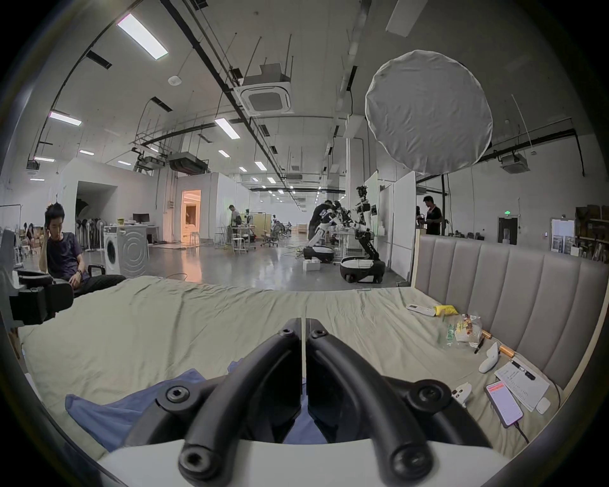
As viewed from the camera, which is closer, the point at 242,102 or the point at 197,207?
the point at 242,102

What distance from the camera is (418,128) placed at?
82.4cm

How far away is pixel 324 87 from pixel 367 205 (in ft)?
13.979

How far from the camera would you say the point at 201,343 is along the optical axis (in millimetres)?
457

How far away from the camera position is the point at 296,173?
774.8 centimetres

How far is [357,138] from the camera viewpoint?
5.672 m

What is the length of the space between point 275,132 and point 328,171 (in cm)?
281.6

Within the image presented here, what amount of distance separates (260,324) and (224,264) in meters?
3.633

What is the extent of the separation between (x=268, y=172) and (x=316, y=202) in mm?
2607

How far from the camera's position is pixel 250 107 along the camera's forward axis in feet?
9.419

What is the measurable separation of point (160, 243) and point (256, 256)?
4.513 metres

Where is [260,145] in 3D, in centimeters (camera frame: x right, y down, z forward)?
(-150.4, -335.0, 545.4)

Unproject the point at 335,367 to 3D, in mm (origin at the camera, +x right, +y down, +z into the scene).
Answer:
(13, 52, 63)

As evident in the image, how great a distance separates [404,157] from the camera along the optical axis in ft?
3.364

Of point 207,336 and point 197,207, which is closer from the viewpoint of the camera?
point 207,336

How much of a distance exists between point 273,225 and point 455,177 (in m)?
8.315

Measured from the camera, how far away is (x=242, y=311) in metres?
0.723

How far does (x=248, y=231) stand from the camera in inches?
242.98

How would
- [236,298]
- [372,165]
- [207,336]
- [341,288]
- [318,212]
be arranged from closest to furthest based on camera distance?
[207,336] < [236,298] < [341,288] < [318,212] < [372,165]

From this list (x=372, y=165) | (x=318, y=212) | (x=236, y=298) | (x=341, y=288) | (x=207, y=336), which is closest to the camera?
(x=207, y=336)

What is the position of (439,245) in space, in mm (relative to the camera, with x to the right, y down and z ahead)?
(722, 11, 791)

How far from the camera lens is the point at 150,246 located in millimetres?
5256

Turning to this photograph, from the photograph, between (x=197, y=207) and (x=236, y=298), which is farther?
(x=197, y=207)
